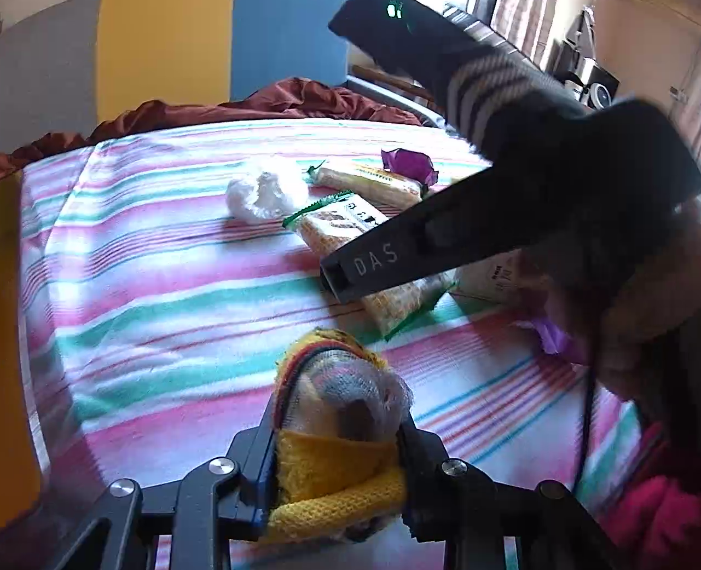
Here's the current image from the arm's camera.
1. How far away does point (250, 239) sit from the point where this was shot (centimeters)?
21.5 centimeters
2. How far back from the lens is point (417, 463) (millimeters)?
78 millimeters
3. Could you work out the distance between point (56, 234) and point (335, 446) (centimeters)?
26.1 centimeters
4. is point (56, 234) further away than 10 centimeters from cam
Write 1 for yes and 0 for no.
1
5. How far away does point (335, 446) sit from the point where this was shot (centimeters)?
7.6 centimeters
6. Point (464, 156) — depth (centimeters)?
47.9 centimeters
